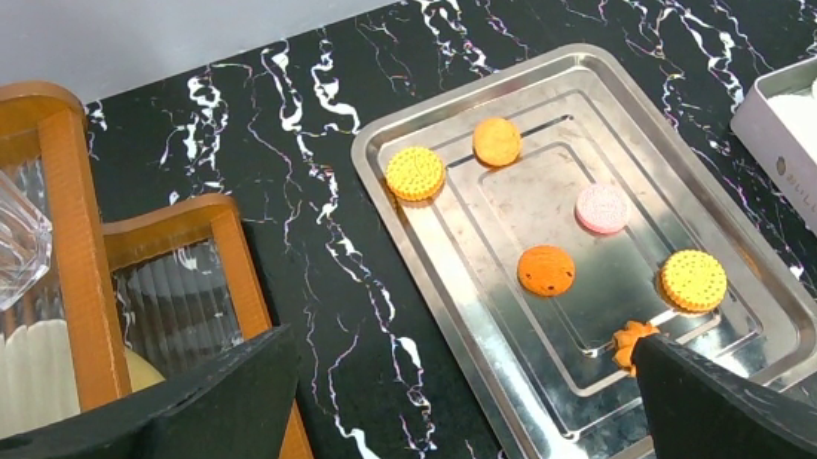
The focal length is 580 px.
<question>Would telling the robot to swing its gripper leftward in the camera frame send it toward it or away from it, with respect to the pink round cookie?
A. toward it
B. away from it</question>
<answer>B</answer>
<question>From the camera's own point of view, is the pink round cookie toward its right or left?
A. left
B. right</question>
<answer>B</answer>
